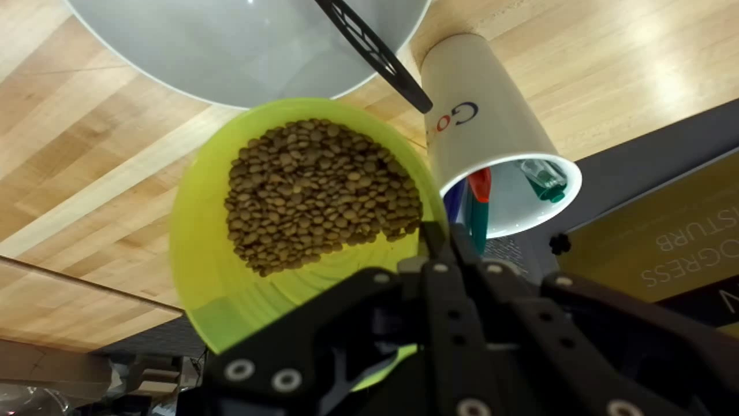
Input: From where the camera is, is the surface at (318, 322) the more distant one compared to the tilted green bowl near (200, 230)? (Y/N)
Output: N.
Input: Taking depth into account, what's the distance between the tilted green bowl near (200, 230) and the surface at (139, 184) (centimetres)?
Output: Around 27.5 centimetres.
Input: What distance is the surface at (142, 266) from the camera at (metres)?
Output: Around 0.560 metres.
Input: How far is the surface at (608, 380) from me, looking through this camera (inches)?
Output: Around 3.0 inches.
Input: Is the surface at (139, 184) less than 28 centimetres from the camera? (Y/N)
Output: N.
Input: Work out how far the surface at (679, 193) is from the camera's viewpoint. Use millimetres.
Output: Around 955 millimetres.
